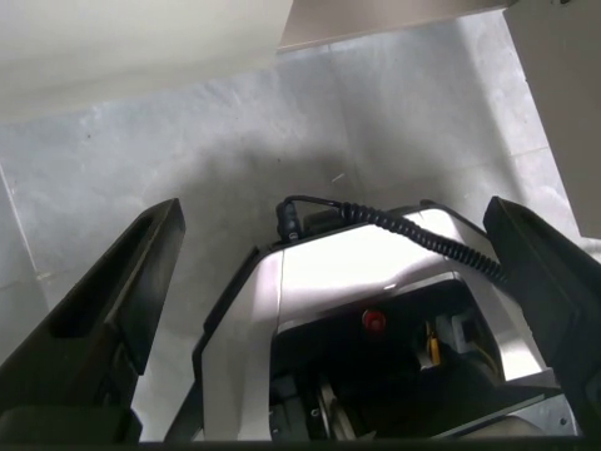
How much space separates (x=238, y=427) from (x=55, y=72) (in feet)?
1.389

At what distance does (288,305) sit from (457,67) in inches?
20.37

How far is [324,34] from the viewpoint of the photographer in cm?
54.1

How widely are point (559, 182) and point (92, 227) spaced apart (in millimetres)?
846

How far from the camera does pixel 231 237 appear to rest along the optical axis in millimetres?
691

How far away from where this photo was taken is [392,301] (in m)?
0.496

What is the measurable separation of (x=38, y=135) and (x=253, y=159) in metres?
0.325

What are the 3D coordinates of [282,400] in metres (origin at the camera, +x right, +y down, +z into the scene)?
(-0.023, 0.217, 0.503)

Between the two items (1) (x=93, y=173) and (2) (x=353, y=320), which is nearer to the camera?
(2) (x=353, y=320)

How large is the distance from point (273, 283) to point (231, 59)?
0.858 ft

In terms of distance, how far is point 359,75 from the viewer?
0.681 metres

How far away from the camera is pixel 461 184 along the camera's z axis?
0.731 meters

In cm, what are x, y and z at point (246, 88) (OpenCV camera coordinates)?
(-8.8, -22.1, 65.8)

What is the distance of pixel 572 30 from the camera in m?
0.513

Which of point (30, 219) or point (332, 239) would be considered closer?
point (332, 239)

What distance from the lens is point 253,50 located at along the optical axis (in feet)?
1.507

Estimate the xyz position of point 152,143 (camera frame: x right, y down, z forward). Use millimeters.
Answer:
(-235, -130, 646)

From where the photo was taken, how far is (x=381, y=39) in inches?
26.80

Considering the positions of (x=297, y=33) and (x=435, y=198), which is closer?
(x=297, y=33)

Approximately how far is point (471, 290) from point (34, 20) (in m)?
0.492

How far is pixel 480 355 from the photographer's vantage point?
0.519 m
